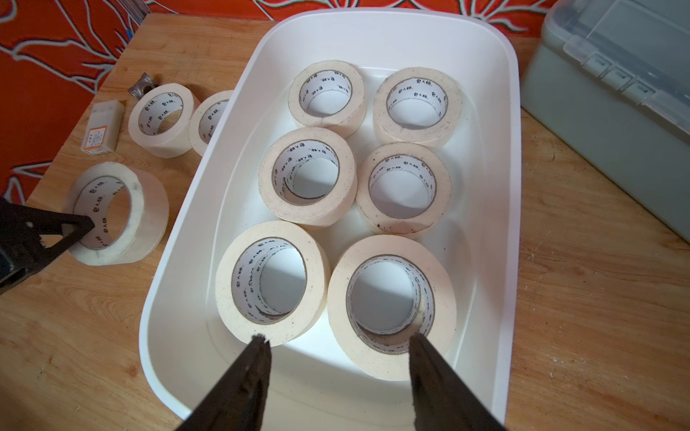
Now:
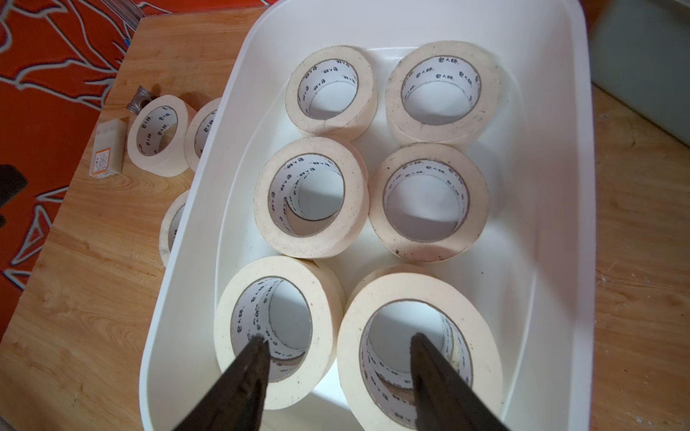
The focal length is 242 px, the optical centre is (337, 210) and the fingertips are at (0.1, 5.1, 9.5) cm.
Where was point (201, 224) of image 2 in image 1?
[206, 194]
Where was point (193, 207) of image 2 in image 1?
[202, 178]
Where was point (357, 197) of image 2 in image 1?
[349, 175]
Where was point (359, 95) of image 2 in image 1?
[352, 101]
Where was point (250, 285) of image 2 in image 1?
[251, 245]
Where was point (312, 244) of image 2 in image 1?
[309, 211]
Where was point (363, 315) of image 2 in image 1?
[351, 267]
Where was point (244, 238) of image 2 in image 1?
[241, 213]
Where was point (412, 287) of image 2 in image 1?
[391, 245]
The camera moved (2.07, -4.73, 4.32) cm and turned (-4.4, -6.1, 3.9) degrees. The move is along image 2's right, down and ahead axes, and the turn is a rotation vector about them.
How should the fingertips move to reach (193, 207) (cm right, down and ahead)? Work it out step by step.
Same point in image 1: (202, 178)
Lens distortion: small
With the camera's turn undone = (202, 178) rotated by (4.4, 6.1, -3.9) degrees = (230, 169)
Disparity in y = 169 − 207 = -38 px
Pixels from centre = 169 − 210 = -41 px
Depth = (focal length × move down − pixels from centre × move ahead) ÷ disparity = (242 × (-4.73) − (-41) × 4.32) ÷ (-38) = (-1144.66 − (-177.12)) ÷ (-38) = -967.54 ÷ (-38) = 25.5 cm
Right of the camera = (x − centre x) × depth ÷ focal length = (193 − 337) × 25.5 ÷ 242 = -15.2 cm
Down from the camera = (y − centre y) × depth ÷ focal length = (207 − 210) × 25.5 ÷ 242 = -0.3 cm
Offset = (right, down, depth) − fingertips = (-15.2, -0.3, 25.5) − (0.1, 5.1, 9.5) = (-15.3, -5.4, 16.0) cm
Between the fingers? no
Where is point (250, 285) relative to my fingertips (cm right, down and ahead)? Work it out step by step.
Same point in image 1: (251, 245)
Lens distortion: small
With the camera's turn undone = (251, 245) rotated by (4.4, 6.1, -3.9) degrees = (281, 230)
Disparity in y = 230 − 285 = -55 px
Pixels from centre = 230 − 210 = 20 px
Depth = (focal length × move down − pixels from centre × move ahead) ÷ disparity = (242 × (-4.73) − 20 × 4.32) ÷ (-55) = (-1144.66 − 86.4) ÷ (-55) = -1231.06 ÷ (-55) = 22.4 cm
Right of the camera ≈ -8.1 cm
Down from the camera ≈ 6.5 cm
Offset = (right, down, depth) − fingertips = (-8.1, 6.5, 22.4) − (0.1, 5.1, 9.5) = (-8.2, 1.4, 12.9) cm
Between the fingers? no
